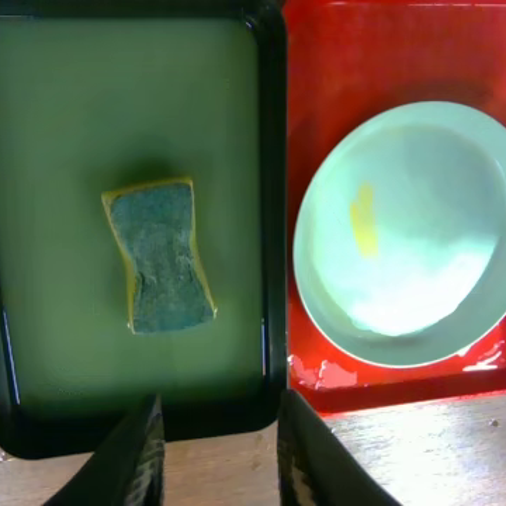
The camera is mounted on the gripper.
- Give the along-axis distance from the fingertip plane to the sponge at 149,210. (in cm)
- 18.7 cm
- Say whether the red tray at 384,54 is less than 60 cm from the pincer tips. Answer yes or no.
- yes
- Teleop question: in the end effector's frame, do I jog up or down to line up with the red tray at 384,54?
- up
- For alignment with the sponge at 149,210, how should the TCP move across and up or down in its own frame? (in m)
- left: 0.046 m and down: 0.025 m
